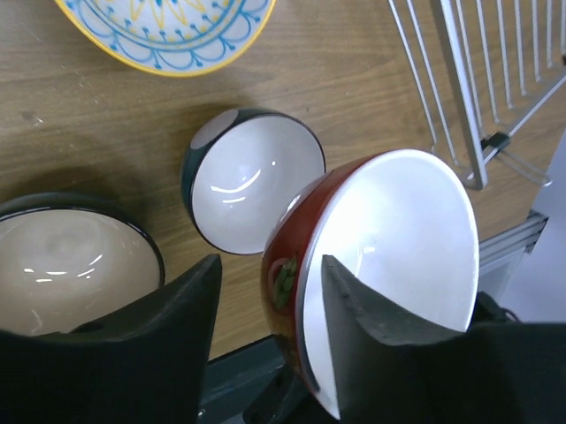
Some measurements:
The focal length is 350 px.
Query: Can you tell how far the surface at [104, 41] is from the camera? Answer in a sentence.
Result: The z-distance from the camera to the surface at [104, 41] is 6.6in.
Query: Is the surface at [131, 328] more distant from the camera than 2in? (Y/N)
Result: Y
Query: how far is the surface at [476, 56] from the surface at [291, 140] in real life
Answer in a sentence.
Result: The segment joining the surface at [291, 140] and the surface at [476, 56] has a length of 11.2in.
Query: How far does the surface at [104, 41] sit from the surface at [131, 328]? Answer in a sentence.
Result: The real-world distance between the surface at [131, 328] and the surface at [104, 41] is approximately 6.1in.
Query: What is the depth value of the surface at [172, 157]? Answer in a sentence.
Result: From the viewpoint of this photo, the surface at [172, 157] is 10.9in away.
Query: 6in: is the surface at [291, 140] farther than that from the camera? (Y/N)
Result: Y
